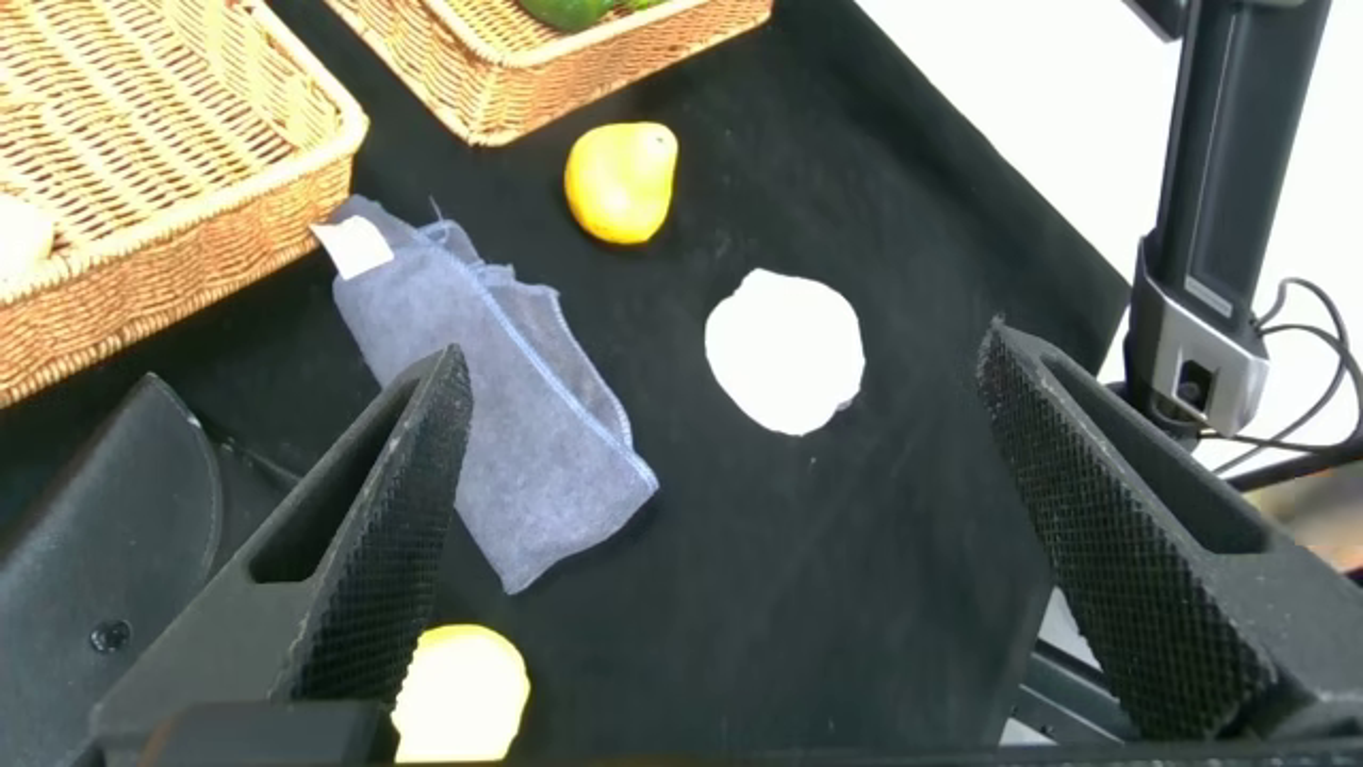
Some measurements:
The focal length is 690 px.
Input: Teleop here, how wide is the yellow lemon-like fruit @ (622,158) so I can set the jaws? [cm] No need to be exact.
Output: 7
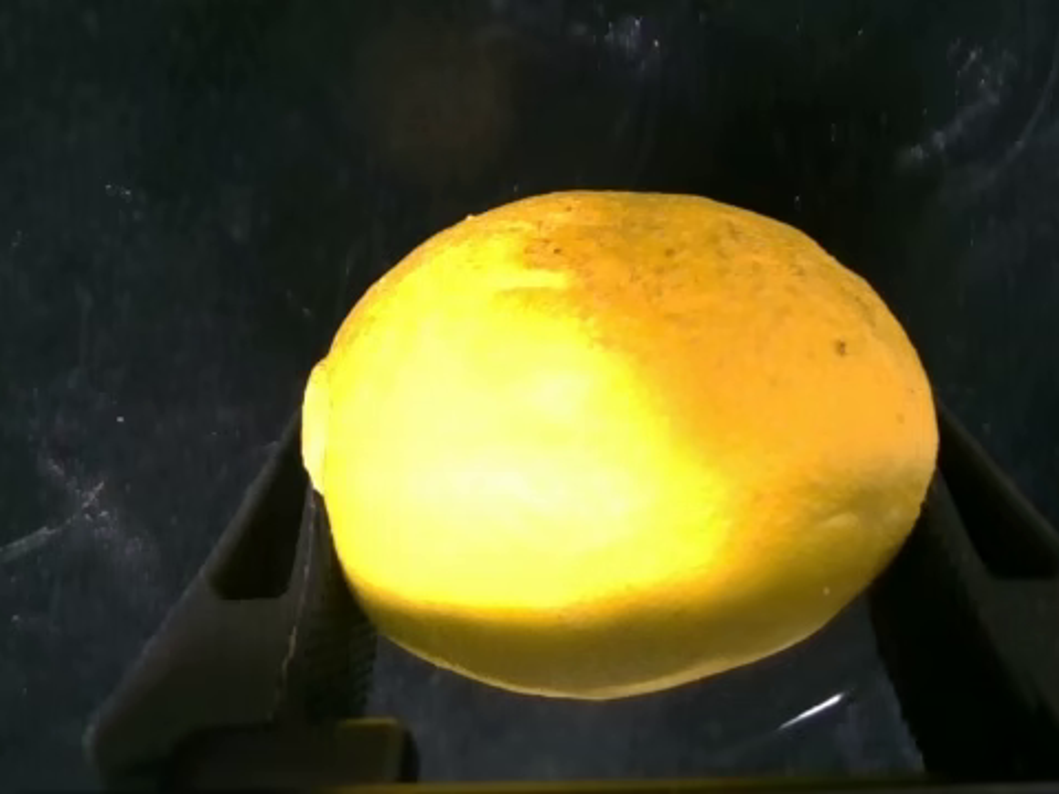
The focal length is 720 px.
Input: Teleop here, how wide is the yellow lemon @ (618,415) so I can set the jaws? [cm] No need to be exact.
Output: 7
